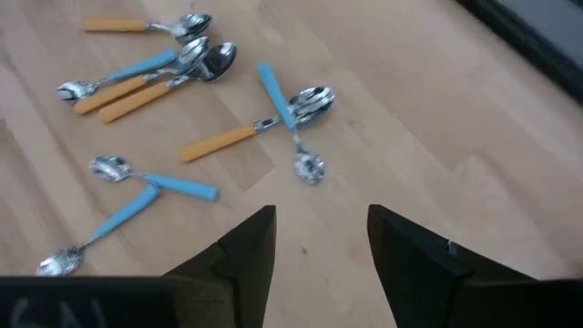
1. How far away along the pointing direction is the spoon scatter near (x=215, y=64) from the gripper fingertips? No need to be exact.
It's 27 centimeters.
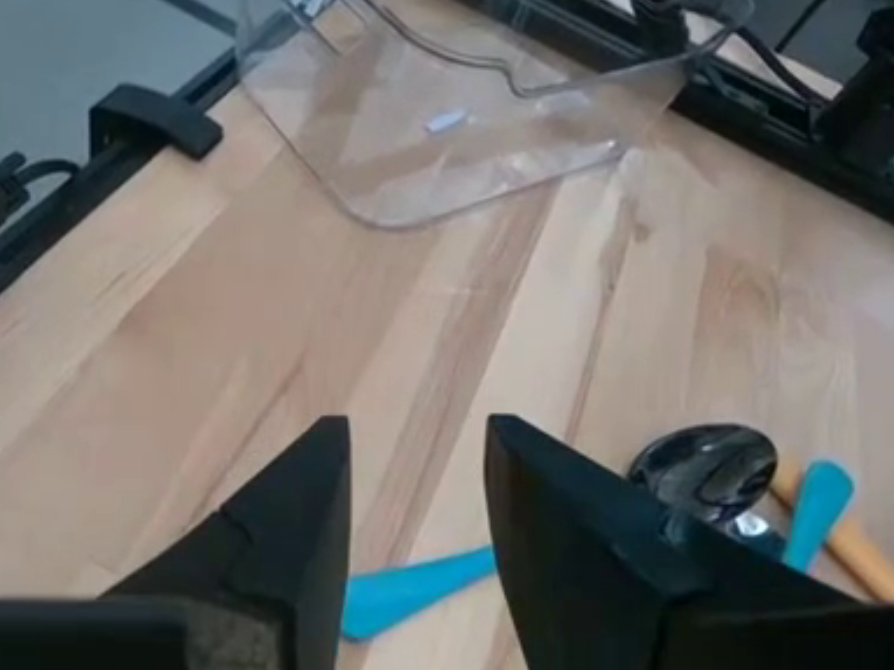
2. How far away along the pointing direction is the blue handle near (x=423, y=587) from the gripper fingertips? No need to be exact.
It's 12 centimeters.
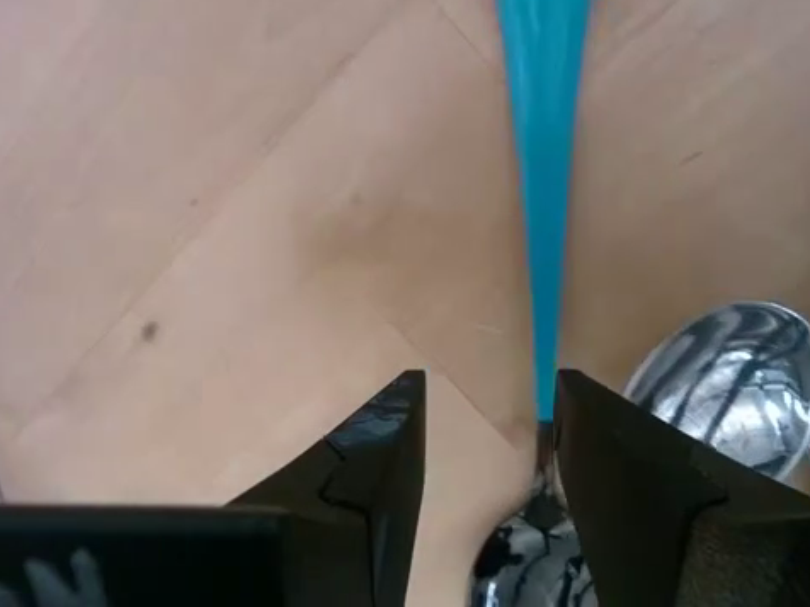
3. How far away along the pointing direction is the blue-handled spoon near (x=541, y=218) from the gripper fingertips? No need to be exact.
It's 2 centimeters.
